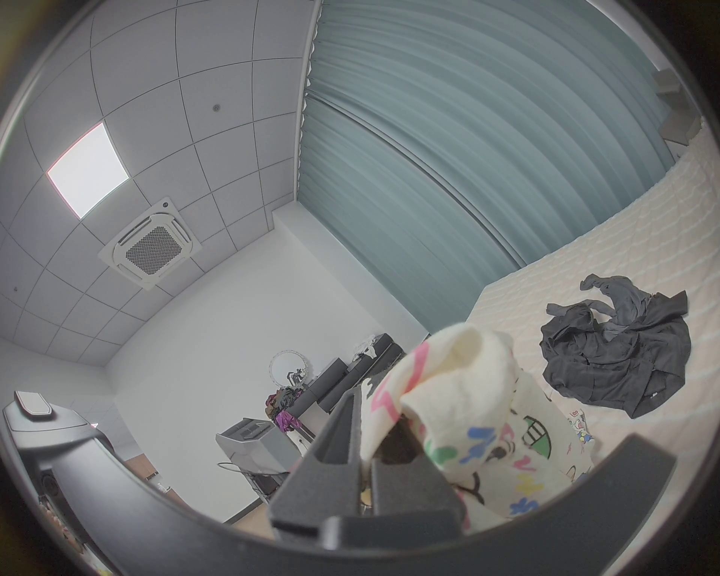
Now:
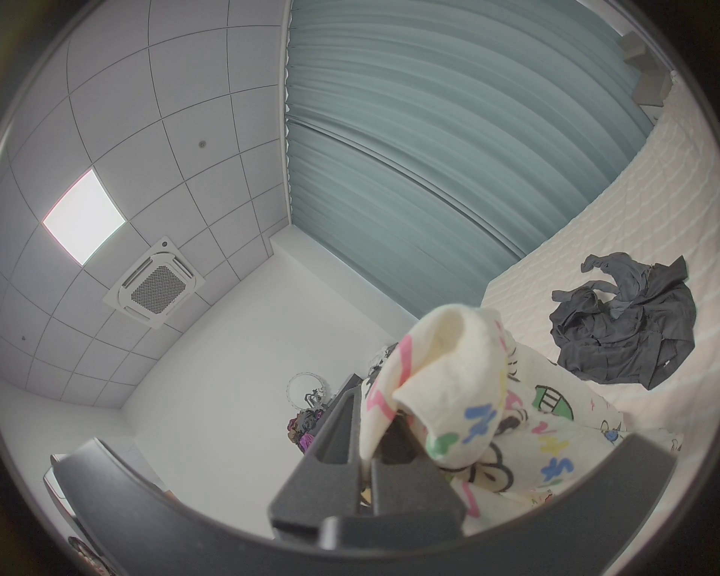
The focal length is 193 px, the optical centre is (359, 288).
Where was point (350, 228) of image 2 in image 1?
[354, 212]
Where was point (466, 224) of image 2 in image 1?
[471, 224]
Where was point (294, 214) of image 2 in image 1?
[300, 190]
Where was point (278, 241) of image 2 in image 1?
[280, 216]
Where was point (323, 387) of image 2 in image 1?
[306, 367]
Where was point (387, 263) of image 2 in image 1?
[387, 253]
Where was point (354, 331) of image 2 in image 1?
[344, 316]
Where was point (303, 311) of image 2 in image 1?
[297, 290]
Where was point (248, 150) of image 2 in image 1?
[262, 120]
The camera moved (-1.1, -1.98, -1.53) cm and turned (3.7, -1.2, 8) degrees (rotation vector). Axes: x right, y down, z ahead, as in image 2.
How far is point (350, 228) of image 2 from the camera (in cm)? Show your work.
In image 1: (354, 212)
Lens distortion: small
Corrected for the turn = (354, 212) rotated by (-3.7, 1.2, -8) degrees = (349, 227)
Parallax in x = 349 - 350 = -1 px, too small to triangulate
Estimated depth: about 220.7 cm
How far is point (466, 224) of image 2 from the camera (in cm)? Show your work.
In image 1: (471, 224)
Lens distortion: too large to triangulate
Estimated depth: about 131.7 cm
